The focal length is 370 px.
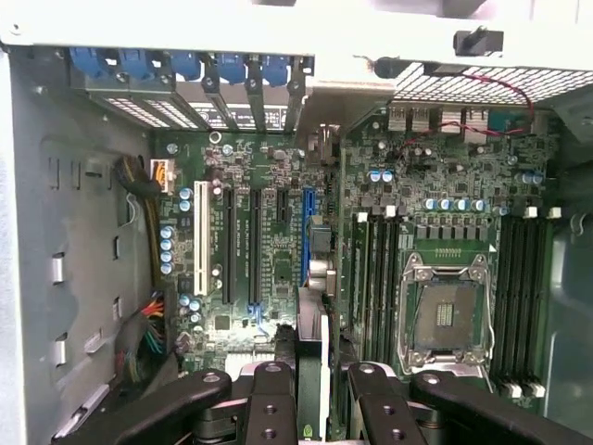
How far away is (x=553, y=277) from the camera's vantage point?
0.302 metres

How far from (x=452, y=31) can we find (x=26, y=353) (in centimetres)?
20.7

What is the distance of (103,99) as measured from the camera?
18.2 cm

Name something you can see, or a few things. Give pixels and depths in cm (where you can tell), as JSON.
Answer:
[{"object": "blue connector", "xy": [306, 227]}, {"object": "processor socket", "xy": [445, 316], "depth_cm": 30.0}, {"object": "gpu", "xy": [315, 344], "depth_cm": 12.9}]

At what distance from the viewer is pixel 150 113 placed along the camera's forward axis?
0.215 metres

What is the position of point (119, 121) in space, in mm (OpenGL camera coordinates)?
(-108, 65, -223)

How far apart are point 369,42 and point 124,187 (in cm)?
16.0

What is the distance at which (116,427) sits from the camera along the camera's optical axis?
7.7 cm

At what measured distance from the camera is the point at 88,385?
0.626 ft

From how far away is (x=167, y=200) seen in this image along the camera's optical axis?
28.0 centimetres

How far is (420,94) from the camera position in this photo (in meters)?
0.232

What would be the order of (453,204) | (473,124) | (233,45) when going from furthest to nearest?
(453,204)
(473,124)
(233,45)

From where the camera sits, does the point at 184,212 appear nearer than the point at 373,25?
No

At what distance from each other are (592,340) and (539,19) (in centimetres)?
26.1

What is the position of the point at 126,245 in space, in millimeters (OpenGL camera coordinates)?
(-112, -12, -240)

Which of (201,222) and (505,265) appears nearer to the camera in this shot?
(201,222)

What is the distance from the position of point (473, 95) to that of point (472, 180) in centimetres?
8.1

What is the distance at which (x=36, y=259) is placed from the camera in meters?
0.149
